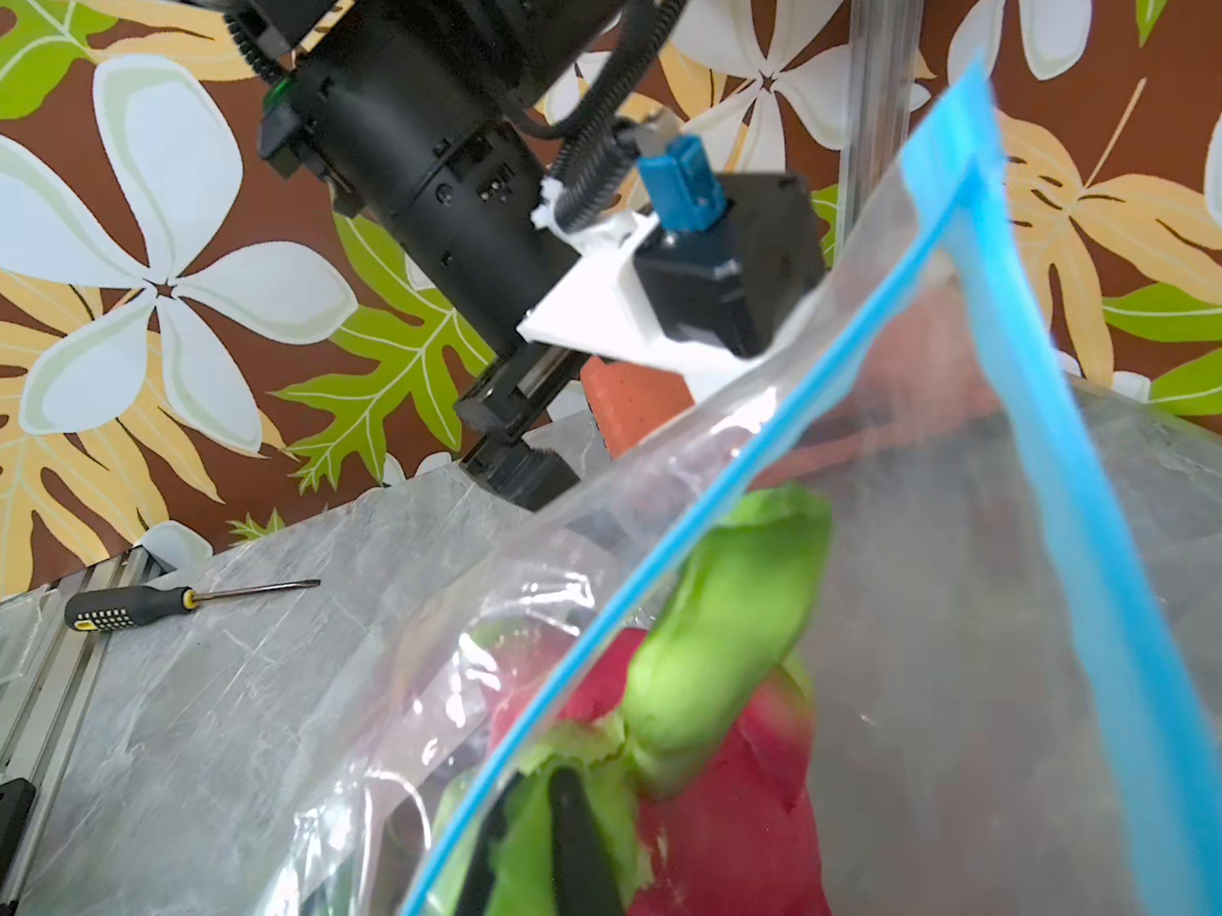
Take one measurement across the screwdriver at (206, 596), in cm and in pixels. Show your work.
Physical size ≈ 19.3 cm
Opposite edges: (64, 614), (320, 583)
Apparent size = √((320 − 64)² + (614 − 583)²) = 258 px
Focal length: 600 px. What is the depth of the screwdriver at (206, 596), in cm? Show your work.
Depth = focal length × physical size / apparent size = 600 × 19.3 / 258 = 44.9 cm
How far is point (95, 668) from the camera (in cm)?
42.8
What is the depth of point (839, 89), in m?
0.525
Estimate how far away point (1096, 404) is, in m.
0.401
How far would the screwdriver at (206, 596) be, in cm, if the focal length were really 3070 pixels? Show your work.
Depth = focal length × physical size / apparent size = 3070 × 19.3 / 258 = 229.7 cm
